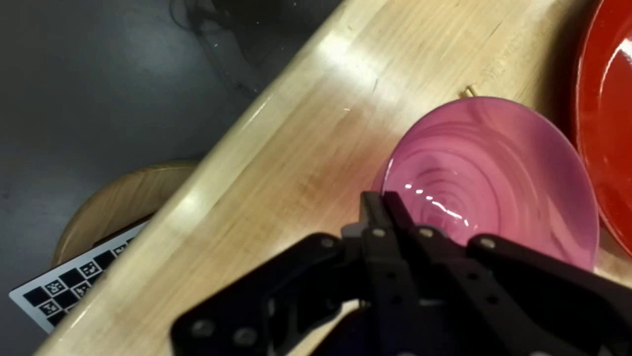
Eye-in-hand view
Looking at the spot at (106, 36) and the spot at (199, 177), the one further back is the spot at (106, 36).
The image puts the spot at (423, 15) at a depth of twenty-four centimetres.
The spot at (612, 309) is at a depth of nine centimetres.
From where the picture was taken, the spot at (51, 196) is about one hundred eight centimetres away.
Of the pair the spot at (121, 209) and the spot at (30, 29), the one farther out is the spot at (30, 29).
